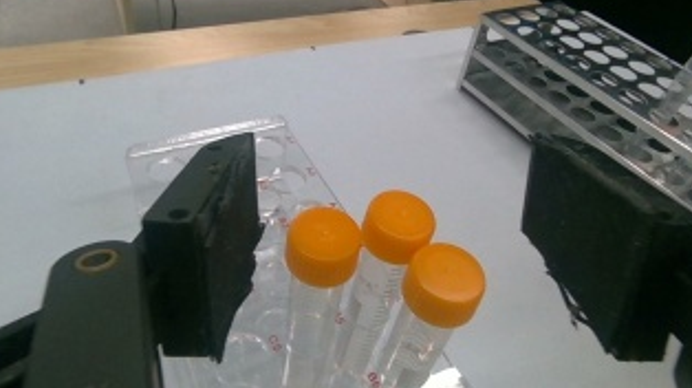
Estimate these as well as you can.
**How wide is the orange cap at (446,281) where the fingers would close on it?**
2.0 cm

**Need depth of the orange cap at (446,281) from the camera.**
12.5 cm

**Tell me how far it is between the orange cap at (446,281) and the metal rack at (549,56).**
27.2 cm

